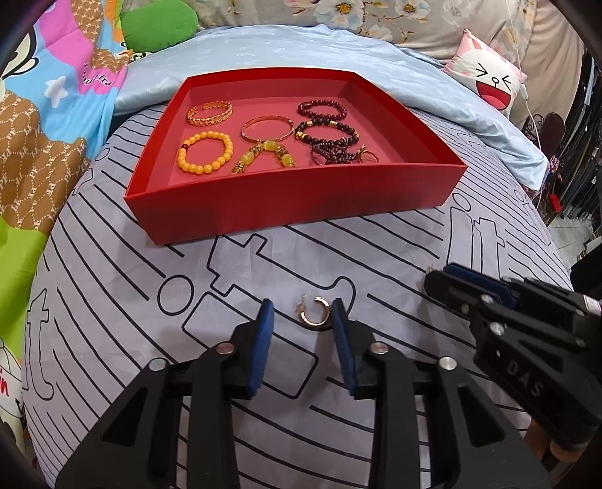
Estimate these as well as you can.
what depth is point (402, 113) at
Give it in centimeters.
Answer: 20.2
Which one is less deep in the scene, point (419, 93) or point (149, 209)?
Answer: point (149, 209)
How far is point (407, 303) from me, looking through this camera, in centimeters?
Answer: 13.5
